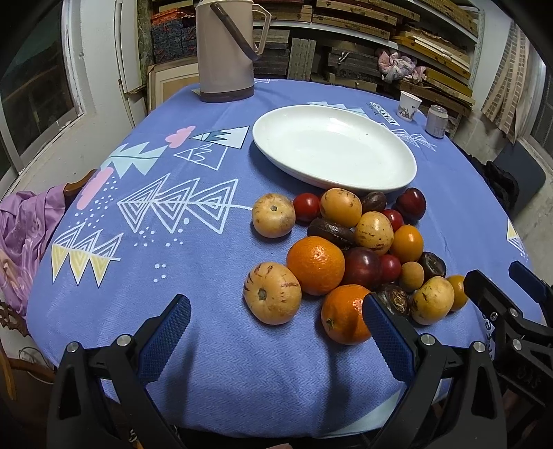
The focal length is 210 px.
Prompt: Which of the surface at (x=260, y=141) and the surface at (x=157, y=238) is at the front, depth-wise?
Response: surface at (x=157, y=238)

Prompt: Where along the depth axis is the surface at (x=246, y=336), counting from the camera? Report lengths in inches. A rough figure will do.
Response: 6

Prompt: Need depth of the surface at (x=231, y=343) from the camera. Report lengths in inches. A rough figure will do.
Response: 6

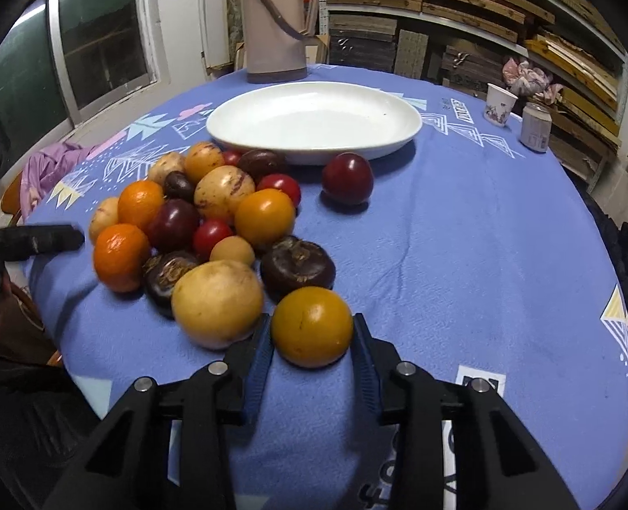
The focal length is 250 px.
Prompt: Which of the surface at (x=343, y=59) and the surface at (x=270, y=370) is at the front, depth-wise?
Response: surface at (x=270, y=370)

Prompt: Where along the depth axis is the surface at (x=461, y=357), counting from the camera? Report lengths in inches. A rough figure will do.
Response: 5

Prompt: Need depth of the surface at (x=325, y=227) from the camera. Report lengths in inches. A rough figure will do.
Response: 7

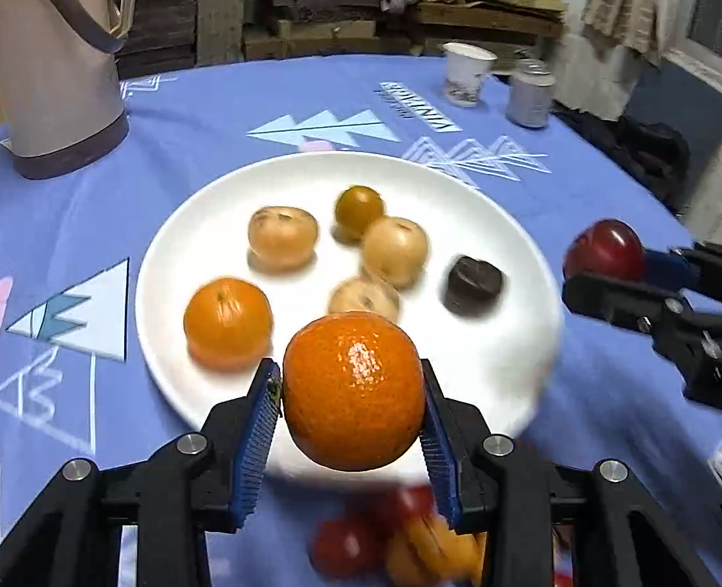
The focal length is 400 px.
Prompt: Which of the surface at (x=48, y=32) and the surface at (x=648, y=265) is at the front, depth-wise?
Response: surface at (x=648, y=265)

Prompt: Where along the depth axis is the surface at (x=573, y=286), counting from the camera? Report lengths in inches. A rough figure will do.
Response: 6

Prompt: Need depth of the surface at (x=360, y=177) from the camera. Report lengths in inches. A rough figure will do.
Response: 13

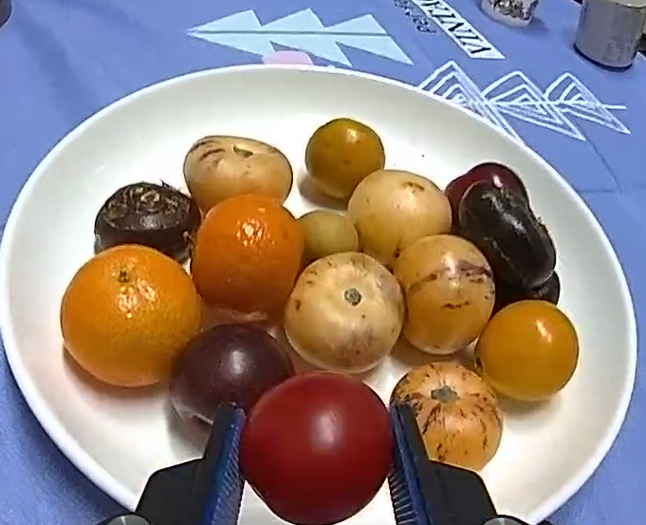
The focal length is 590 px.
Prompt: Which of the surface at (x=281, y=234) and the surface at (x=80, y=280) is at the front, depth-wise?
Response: surface at (x=80, y=280)

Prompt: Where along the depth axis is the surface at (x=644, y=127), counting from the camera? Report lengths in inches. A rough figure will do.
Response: 17

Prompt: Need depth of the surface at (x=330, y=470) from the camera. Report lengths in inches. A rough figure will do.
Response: 4

